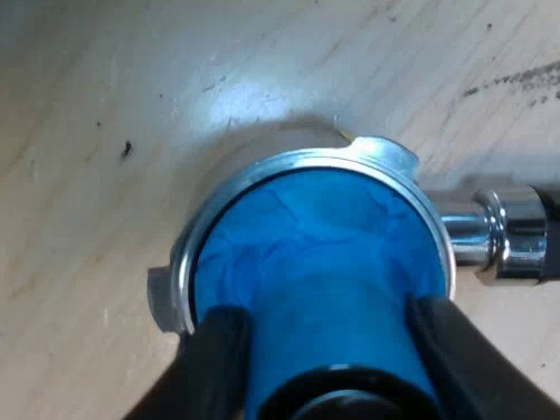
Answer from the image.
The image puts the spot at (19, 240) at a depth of 16.5 cm.
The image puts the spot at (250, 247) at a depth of 12.6 cm.
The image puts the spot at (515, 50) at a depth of 17.8 cm.
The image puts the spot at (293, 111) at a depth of 17.0 cm.
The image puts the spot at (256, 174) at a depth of 13.4 cm.
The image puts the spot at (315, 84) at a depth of 17.0 cm.
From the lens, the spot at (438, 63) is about 17.5 cm away.
